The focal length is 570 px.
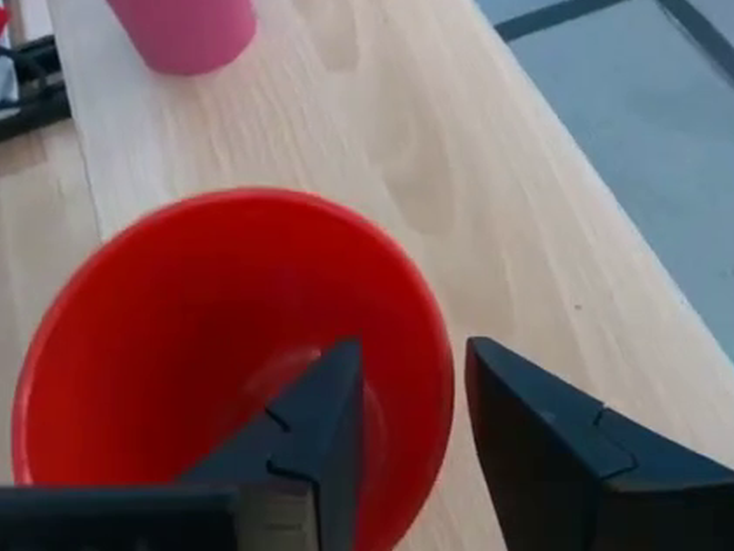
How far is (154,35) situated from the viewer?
24.7 cm

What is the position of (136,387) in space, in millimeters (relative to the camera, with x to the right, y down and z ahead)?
(-57, 28, 141)

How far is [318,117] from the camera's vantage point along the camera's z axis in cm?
25.0

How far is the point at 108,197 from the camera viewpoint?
0.24 meters

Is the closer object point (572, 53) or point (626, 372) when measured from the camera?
point (626, 372)

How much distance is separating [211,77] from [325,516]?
0.24 metres

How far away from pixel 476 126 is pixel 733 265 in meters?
1.21

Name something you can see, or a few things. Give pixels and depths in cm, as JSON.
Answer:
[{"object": "mug", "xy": [220, 316], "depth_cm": 15.1}]

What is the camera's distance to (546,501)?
7.3 cm

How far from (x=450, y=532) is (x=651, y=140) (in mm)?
1393

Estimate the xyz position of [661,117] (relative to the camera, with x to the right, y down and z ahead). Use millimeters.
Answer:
(722, -387, 1367)

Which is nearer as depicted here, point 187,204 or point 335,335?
point 187,204

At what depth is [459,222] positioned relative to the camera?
0.22m

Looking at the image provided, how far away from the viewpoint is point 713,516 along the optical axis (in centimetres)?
4.4

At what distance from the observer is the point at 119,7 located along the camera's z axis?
0.24 meters

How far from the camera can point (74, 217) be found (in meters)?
0.41

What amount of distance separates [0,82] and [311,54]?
0.31 m

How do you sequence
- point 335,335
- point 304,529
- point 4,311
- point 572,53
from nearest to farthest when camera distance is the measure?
point 304,529 < point 335,335 < point 4,311 < point 572,53
